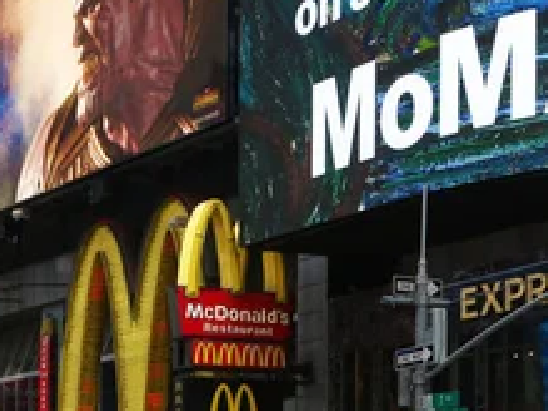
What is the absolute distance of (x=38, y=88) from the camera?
179ft

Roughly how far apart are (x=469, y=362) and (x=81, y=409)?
14.8m

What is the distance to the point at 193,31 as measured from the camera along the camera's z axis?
4783cm

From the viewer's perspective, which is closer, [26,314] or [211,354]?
[211,354]

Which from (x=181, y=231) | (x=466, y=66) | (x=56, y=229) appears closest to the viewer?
(x=466, y=66)

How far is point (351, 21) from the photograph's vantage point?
41984mm

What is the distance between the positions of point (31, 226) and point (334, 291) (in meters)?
15.1

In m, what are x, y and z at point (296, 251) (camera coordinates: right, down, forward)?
(0.48, 0.99, 45.63)

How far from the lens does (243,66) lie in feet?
149

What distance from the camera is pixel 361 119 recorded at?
41319 mm

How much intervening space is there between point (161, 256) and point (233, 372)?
16.3 ft

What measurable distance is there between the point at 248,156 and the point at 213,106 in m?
2.11

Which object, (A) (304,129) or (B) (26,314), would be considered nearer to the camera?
(A) (304,129)

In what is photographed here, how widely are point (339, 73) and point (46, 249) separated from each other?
736 inches

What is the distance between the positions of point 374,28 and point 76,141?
13.2 meters

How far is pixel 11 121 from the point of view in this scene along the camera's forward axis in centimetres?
5622

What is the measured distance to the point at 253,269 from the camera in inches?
1903

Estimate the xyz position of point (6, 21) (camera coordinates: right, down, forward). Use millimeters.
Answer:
(-7168, -4942, 56938)

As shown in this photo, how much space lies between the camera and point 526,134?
3736 cm

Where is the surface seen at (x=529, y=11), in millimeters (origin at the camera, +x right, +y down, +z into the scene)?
(4421, -3369, 37709)

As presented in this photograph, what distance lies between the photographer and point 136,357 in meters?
50.1

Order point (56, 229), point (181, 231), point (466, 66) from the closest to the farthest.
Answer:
point (466, 66), point (181, 231), point (56, 229)

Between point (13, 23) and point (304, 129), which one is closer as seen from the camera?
point (304, 129)
